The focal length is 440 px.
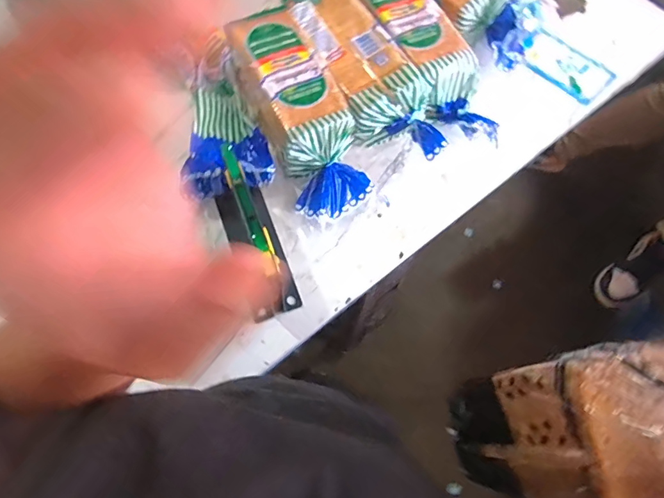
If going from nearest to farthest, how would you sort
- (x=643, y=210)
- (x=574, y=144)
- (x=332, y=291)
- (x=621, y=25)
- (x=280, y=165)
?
(x=332, y=291), (x=280, y=165), (x=621, y=25), (x=643, y=210), (x=574, y=144)

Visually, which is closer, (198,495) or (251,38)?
(198,495)

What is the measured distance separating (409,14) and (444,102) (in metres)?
0.16

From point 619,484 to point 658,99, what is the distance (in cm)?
147.5

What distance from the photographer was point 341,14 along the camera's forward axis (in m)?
0.73

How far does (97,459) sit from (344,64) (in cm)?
63.1

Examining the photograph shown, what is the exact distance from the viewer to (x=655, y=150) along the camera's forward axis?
1.37 m

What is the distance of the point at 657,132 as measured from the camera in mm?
1362

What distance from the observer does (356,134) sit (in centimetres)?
69.8

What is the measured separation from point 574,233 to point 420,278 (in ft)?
1.97

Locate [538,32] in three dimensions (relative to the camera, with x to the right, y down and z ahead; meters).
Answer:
(0.415, -0.434, 0.885)

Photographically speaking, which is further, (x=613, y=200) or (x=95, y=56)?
(x=613, y=200)

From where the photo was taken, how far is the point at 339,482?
0.752 feet

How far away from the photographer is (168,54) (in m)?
0.75

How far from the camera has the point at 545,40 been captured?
88.0cm

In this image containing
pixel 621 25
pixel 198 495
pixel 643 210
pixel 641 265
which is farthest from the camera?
pixel 643 210

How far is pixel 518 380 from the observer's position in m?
0.35

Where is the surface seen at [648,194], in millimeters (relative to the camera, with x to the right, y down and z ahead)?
(997, -172, 1387)

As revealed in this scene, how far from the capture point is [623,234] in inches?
56.16

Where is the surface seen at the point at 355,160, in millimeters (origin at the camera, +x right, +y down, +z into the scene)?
(40, -149, 741)

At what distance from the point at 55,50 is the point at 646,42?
1090 mm

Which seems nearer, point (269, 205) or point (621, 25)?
point (269, 205)

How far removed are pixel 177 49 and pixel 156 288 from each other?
769 millimetres
